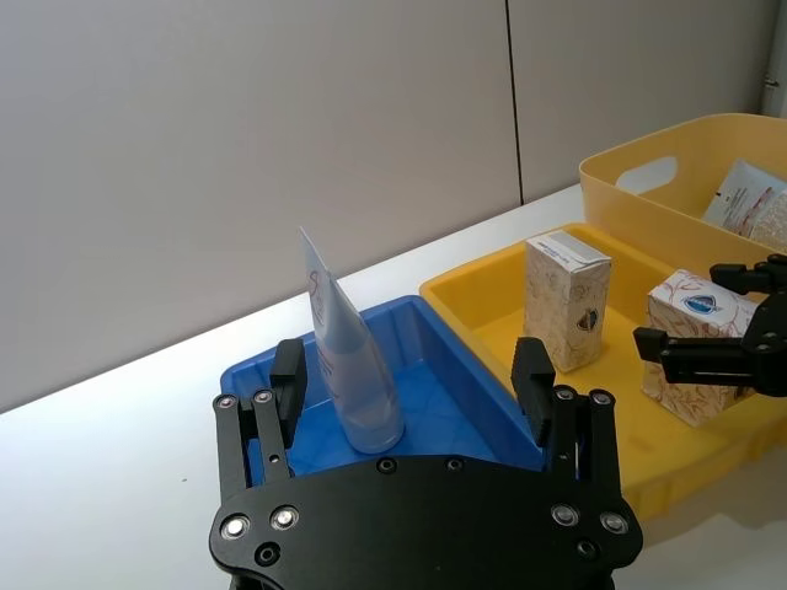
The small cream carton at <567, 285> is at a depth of 13 inches.
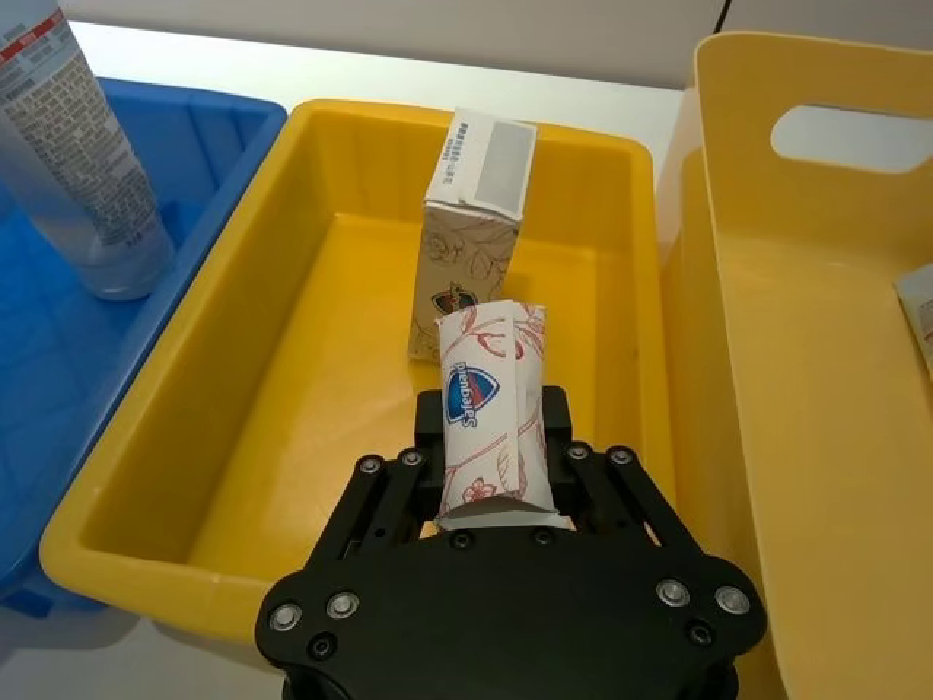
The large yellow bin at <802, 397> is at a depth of 11 inches.
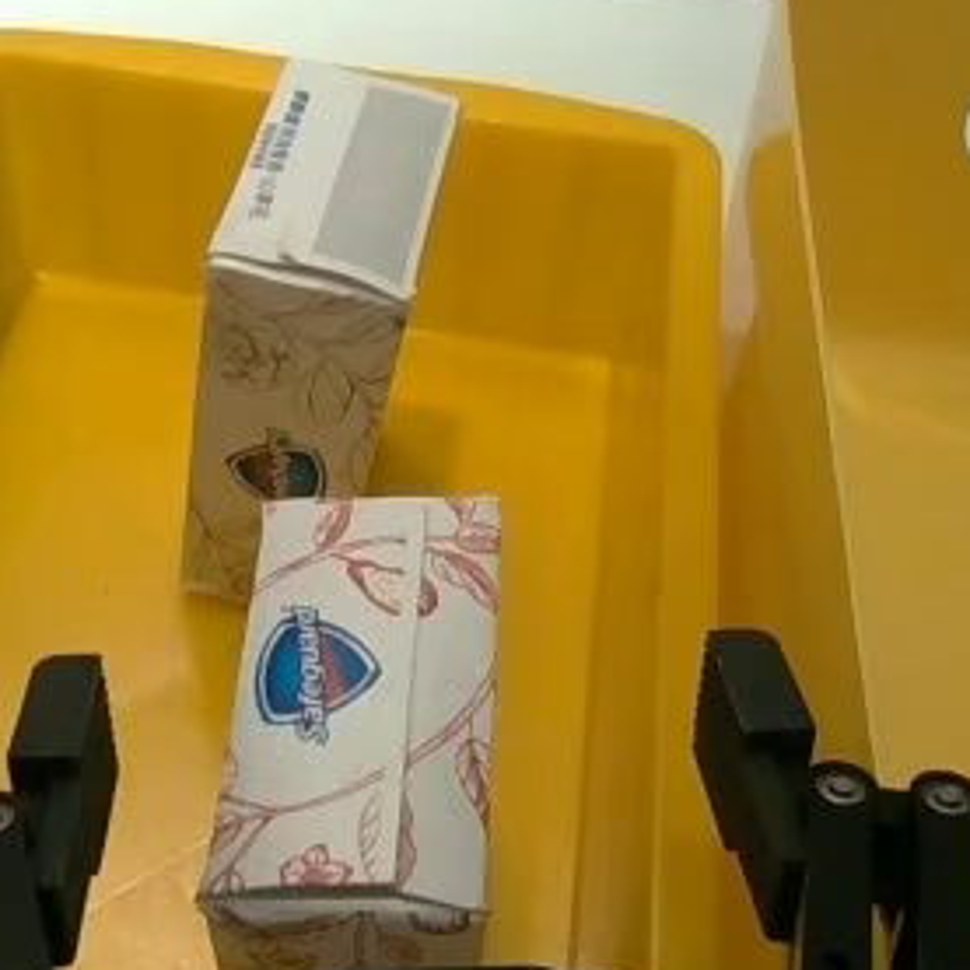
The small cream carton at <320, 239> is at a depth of 9 inches.
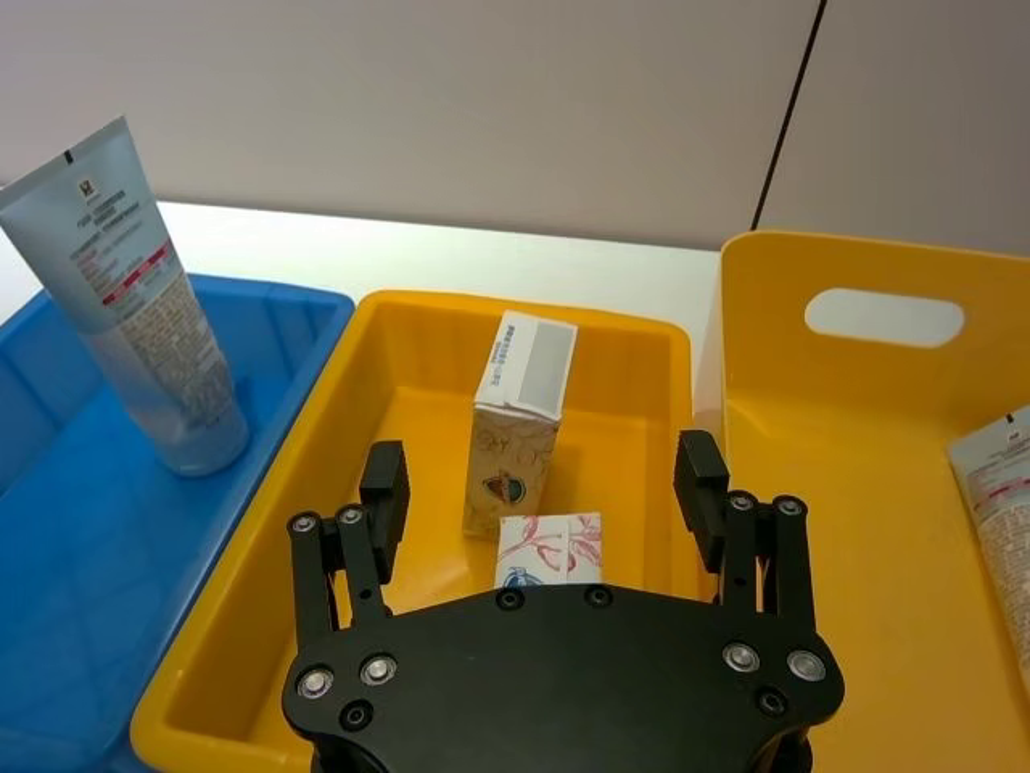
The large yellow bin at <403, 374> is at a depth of 15 inches.
